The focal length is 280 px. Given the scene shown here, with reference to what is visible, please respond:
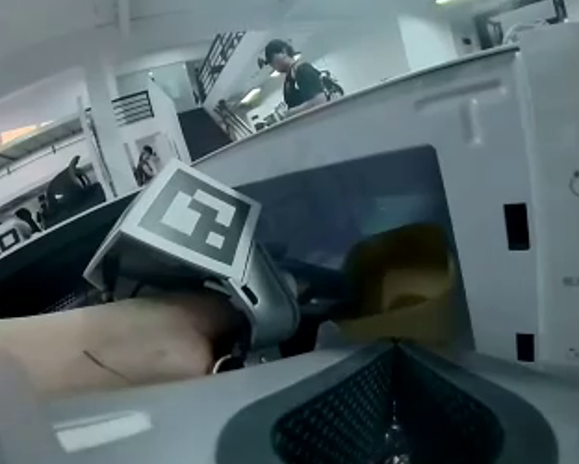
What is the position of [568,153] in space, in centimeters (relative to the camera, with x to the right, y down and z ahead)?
(7.4, -2.1, 4.8)

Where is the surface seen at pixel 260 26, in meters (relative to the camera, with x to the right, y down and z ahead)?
(-0.618, -2.894, 3.642)

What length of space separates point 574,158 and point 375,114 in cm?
8.5

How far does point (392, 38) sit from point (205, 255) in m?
4.341

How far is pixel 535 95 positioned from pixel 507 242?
6.9 centimetres

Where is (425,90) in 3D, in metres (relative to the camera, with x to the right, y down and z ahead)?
(0.051, -0.057, 0.093)

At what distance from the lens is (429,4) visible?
3227 millimetres

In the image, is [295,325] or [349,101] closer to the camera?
[349,101]

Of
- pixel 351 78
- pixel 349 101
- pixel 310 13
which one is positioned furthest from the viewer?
pixel 351 78

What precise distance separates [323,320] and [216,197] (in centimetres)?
11.6

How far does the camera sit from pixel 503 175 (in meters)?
0.084

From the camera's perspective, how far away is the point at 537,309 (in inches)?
3.71

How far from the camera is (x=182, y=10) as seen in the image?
288.9 centimetres

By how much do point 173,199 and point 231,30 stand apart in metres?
4.630

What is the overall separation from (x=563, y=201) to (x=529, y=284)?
5.7cm

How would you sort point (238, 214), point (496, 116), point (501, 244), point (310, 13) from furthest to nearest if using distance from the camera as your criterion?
point (310, 13), point (238, 214), point (501, 244), point (496, 116)

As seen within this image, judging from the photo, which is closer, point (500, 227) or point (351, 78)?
point (500, 227)

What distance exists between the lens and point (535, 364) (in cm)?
10.7

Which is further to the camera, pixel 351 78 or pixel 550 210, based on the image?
pixel 351 78

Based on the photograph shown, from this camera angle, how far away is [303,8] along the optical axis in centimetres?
342.0

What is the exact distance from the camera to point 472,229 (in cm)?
10.6

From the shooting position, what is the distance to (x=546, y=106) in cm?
4.9

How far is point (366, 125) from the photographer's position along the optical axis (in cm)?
12.1
